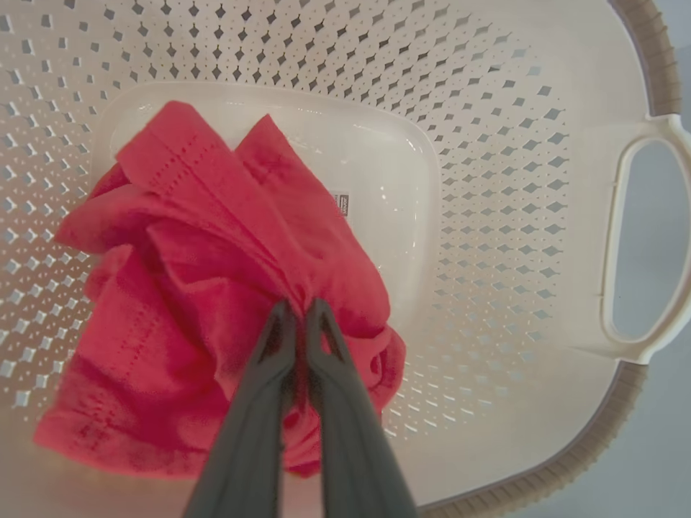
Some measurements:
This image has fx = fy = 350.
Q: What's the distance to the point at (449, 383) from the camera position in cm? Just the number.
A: 18.7
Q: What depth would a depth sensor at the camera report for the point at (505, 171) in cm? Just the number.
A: 19.2
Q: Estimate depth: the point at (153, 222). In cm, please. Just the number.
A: 11.4
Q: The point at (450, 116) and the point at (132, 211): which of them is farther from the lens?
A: point at (450, 116)
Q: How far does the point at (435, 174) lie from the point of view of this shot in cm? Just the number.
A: 22.0
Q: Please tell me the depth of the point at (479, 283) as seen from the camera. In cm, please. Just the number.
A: 20.1
